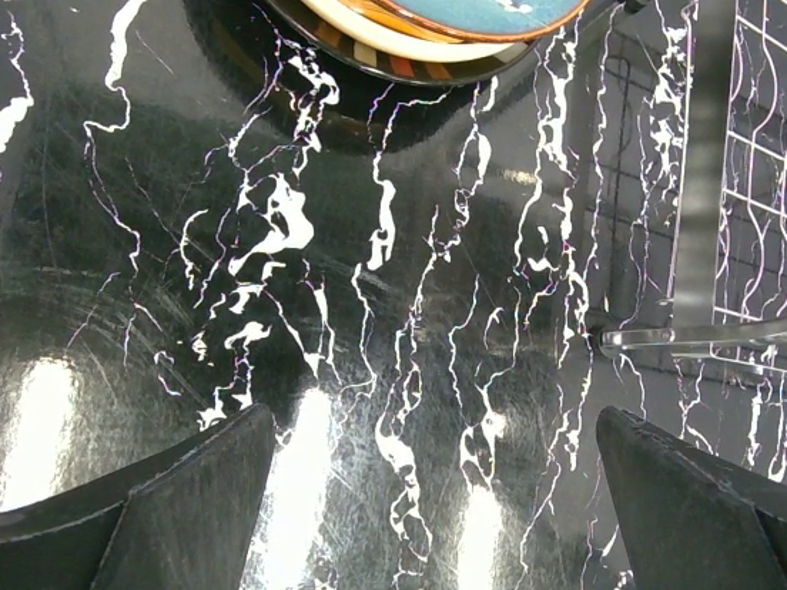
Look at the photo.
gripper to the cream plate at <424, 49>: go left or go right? left
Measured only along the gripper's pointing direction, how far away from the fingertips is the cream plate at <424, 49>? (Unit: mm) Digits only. 210
